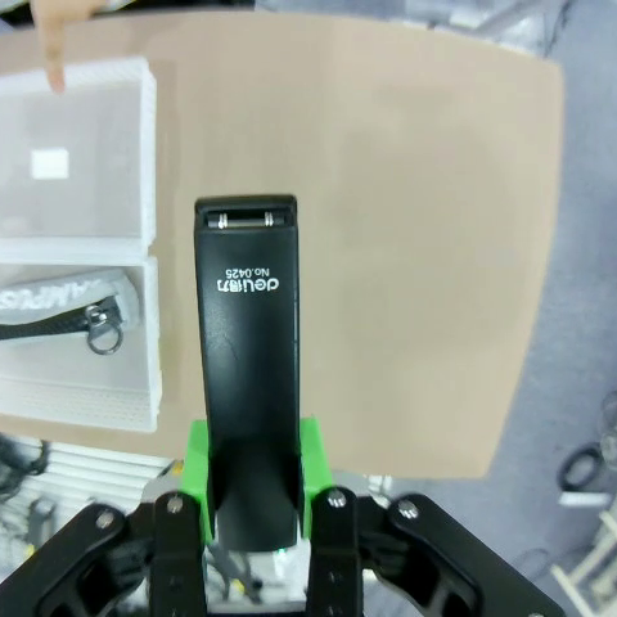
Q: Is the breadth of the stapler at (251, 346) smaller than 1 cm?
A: No.
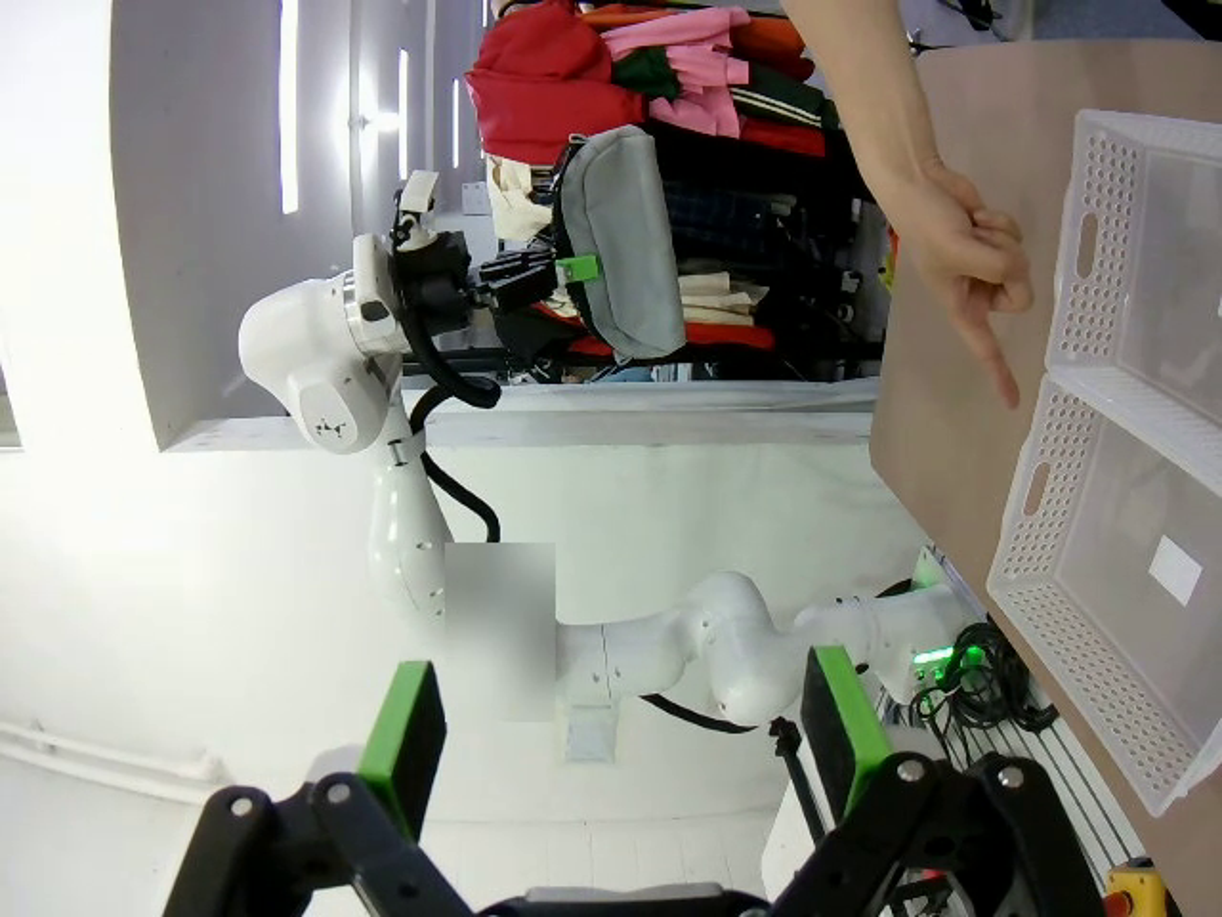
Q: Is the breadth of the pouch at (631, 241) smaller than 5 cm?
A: No.
